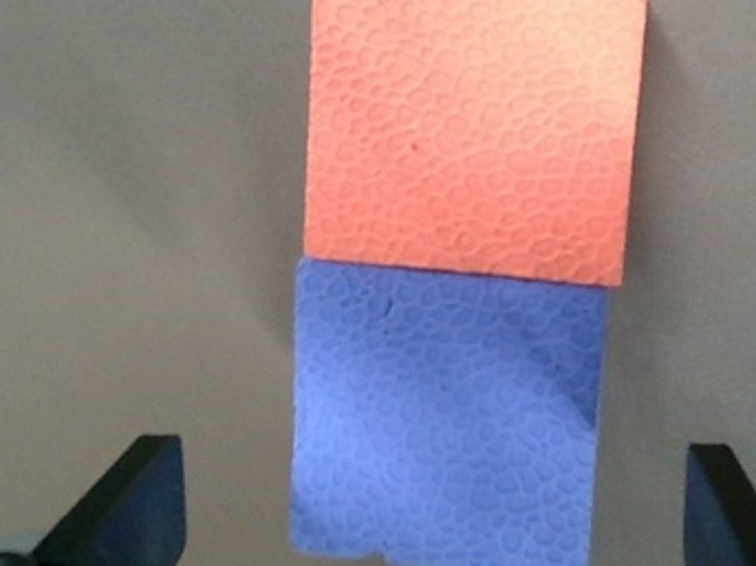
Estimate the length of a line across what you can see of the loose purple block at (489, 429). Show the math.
True size ≈ 5.8 cm
Opposite edges: (295, 410), (598, 440)
Size in the image = √((598 − 295)² + (440 − 410)²) = 304 px
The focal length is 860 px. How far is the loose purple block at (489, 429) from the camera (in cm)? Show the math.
Depth = focal length × true size ÷ size in the image = 860 × 5.8 ÷ 304 = 16.4 cm
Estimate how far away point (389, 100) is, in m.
0.153
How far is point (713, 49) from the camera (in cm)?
20.3
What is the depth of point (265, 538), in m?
0.236
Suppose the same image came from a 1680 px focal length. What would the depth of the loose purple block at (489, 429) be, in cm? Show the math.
Depth = focal length × true size ÷ size in the image = 1680 × 5.8 ÷ 304 = 32.1 cm
